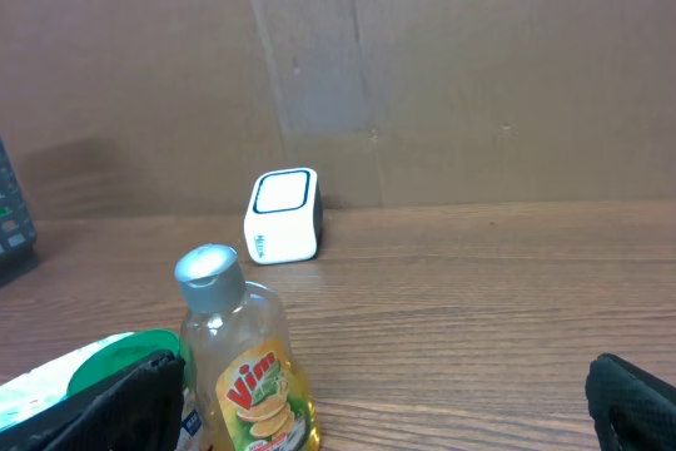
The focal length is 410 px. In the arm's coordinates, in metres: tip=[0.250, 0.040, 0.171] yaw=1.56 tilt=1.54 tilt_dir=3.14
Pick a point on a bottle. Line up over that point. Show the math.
Bottle: at (243, 373)
Where the gripper would land: below the picture
Gap right in the picture ~ -0.094 m
Gap up in the picture ~ 0.091 m
Picture right, in the arm's axes = (cos(yaw), sin(yaw)) = (cos(1.56), sin(1.56)) = (0.011, 1.000)
Picture up, in the arm's axes = (-sin(yaw), cos(yaw)) = (-1.000, 0.011)
Move = gap right * picture right + gap up * picture up = -0.094 * (0.011, 1.000) + 0.091 * (-1.000, 0.011) = (-0.092, -0.093) m
Target = tip + move = (0.250, 0.040) + (-0.092, -0.093) = (0.158, -0.053) m
Length of the move = sqrt((-0.092)**2 + (-0.093)**2) = 0.131 m
Lined up before moving (within 0.02 m)? 0.131 >= 0.02, so no
